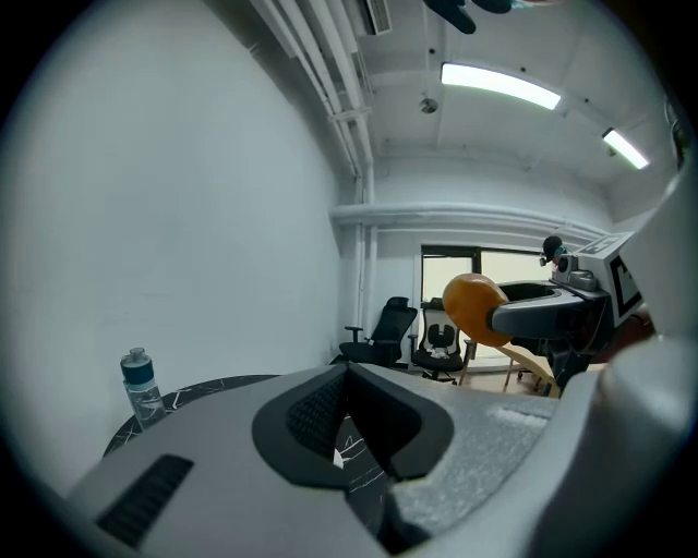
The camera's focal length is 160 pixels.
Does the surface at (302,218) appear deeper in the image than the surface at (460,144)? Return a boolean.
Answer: False
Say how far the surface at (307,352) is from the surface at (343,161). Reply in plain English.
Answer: A string stretched from the surface at (307,352) to the surface at (343,161) would measure 2.62 metres.
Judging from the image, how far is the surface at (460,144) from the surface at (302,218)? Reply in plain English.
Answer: The distance separating the surface at (460,144) and the surface at (302,218) is roughly 2.66 metres.
